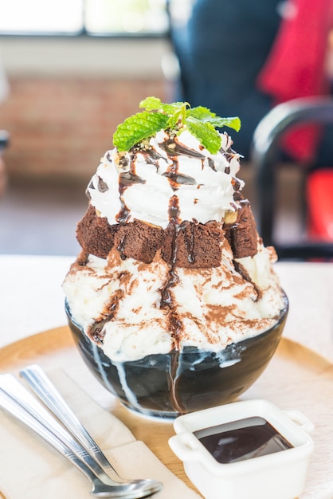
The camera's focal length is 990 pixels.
1. What's the as-the-crow-flies distance from the chocolate sauce in dish at <242, 440> to the black ceramic bowl at <181, 373>? (in centimeters) Leave out the unit.
6.7
2. What distance is the mint leaf sprig from the camera at? (in centimeters) Leave out the unit.
69.0
3. need distance the bingsu dessert at <170, 255> to the mint leaf sprig at <172, 122>
(in centimeters) Leave out the unit.
9.4
4. What's the z-distance of the bingsu dessert from the camera? (in centimeters) Leave out the unit.
67.4
5. I want to know how far the chocolate sauce in dish is from the camera. (in centimeters) Leave out the unit.
62.8
